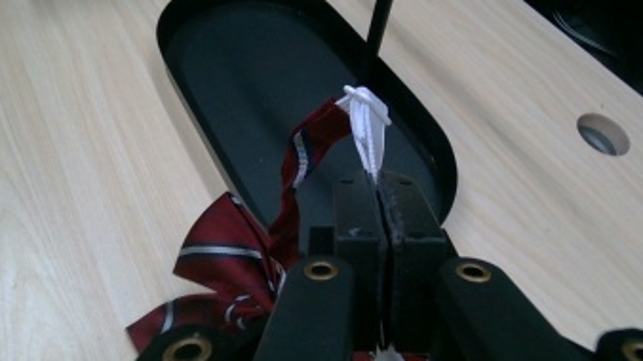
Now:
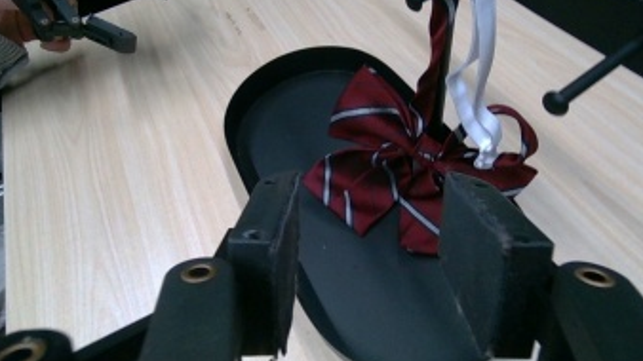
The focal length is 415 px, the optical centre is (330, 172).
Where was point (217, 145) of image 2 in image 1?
[145, 59]
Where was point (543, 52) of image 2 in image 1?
[457, 16]
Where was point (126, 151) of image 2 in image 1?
[29, 52]
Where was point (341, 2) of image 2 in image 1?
out of view
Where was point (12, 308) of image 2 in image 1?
out of view
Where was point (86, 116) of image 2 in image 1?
out of view
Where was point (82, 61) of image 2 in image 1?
out of view
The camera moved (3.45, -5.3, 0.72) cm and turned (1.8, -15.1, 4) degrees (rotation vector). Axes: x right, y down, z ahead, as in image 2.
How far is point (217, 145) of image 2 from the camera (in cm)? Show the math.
Same point in image 1: (145, 59)
Lens distortion: small
Corrected for the turn = (145, 59) rotated by (-1.8, 15.1, -4) degrees = (259, 89)
Disparity in y = 89 - 145 = -56 px
Pixels from centre = 89 - 172 = -83 px
Depth = (focal length × move down - pixels from centre × move ahead) / disparity = (415 × (-5.3) - (-83) × 0.72) / (-56) = (-2199.5 - (-59.76)) / (-56) = -2139.74 / (-56) = 38.2 cm
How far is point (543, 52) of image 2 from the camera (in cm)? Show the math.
Same point in image 1: (457, 16)
Lens distortion: small
Corrected for the turn = (457, 16) rotated by (-1.8, 15.1, -4) degrees = (575, -1)
Disparity in y = -1 - 52 = -53 px
Pixels from centre = -1 - 172 = -173 px
Depth = (focal length × move down - pixels from centre × move ahead) / disparity = (415 × (-5.3) - (-173) × 0.72) / (-53) = (-2199.5 - (-124.56)) / (-53) = -2074.94 / (-53) = 39.1 cm
